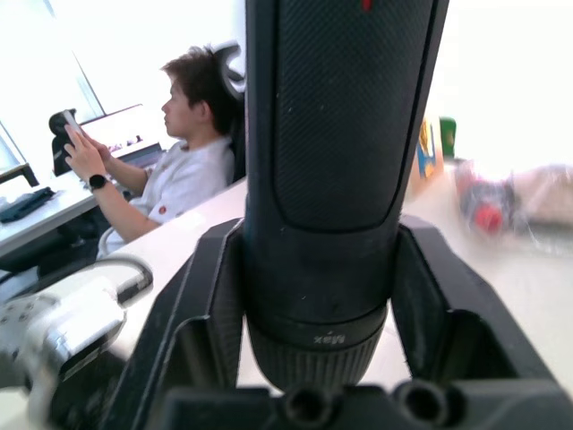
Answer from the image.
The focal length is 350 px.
Does the camera see the person at <192, 161> from a shorter distance than the point at <59, 348>? Return a boolean.
false
what is distance between the person at <192, 161> and the point at <257, 193>
Spell it out.
ninety-five centimetres
Estimate the camera's range to the point at <466, 186>. Spell it out.
forty-eight centimetres
Identify the one closer to the camera: the point at <490, 224> or the point at <283, 319>.
the point at <283, 319>
From where this photo was taken, how far away is the point at <54, 362>? Spell it out.
nineteen centimetres
